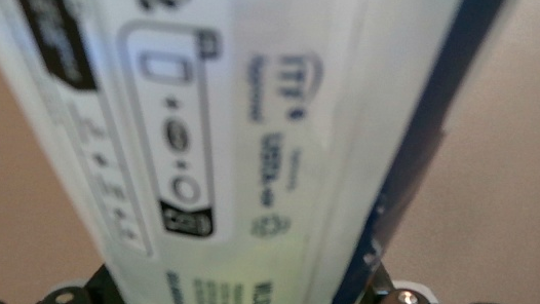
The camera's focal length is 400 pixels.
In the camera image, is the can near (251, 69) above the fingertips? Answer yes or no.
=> Yes.
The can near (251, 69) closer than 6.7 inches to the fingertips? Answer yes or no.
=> Yes.
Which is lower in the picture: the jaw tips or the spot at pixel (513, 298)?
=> The spot at pixel (513, 298).
